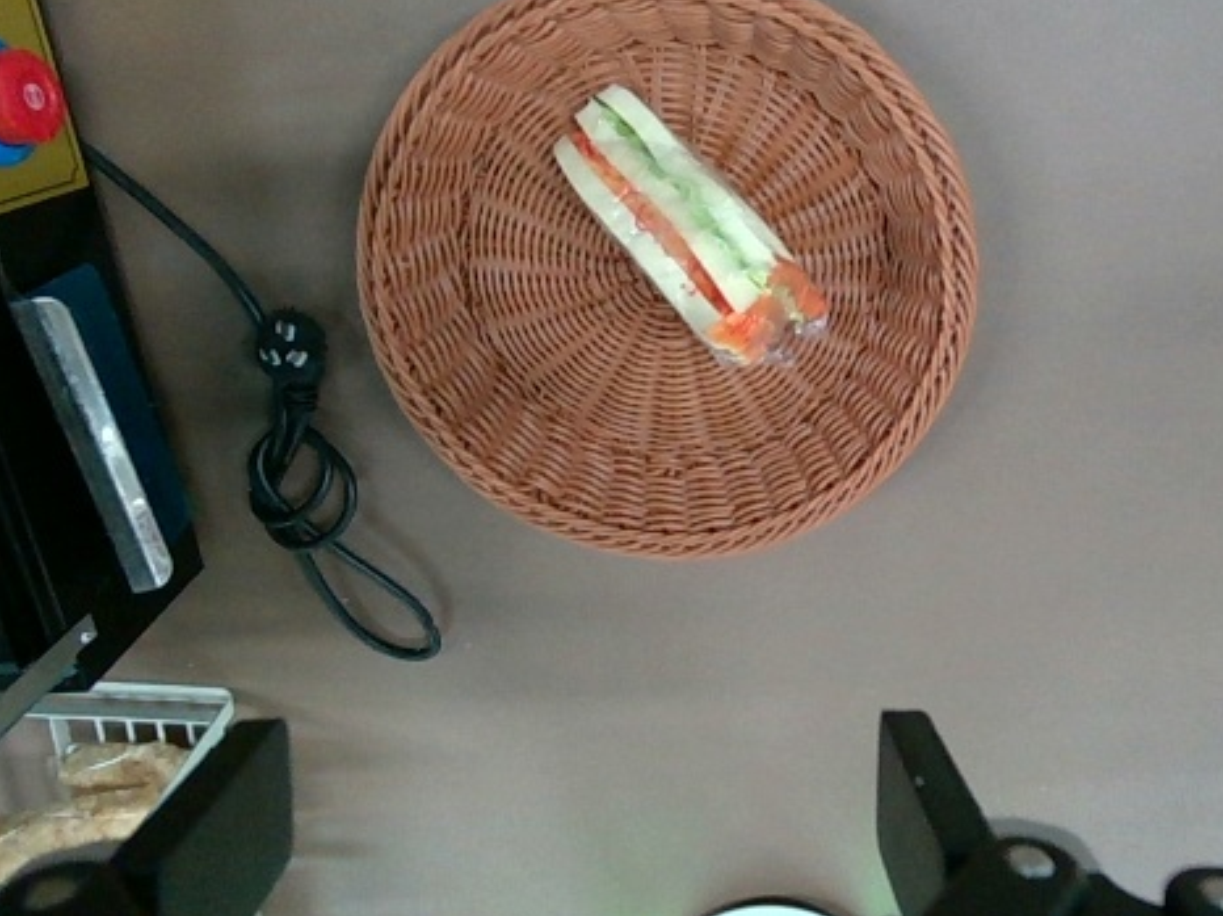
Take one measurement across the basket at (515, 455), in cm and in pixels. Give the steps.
True size ~ 29.4 cm
Opposite edges: (358, 261), (974, 261)
Apparent size = 974 - 358 = 616 px
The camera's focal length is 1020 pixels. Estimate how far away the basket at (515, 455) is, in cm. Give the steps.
Distance = focal length * true size / apparent size = 1020 * 29.4 / 616 = 48.7 cm
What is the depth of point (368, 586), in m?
0.592
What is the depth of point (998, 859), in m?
0.105
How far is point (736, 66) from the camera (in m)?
0.482
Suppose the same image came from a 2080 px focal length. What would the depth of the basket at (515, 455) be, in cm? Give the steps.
Distance = focal length * true size / apparent size = 2080 * 29.4 / 616 = 99.3 cm
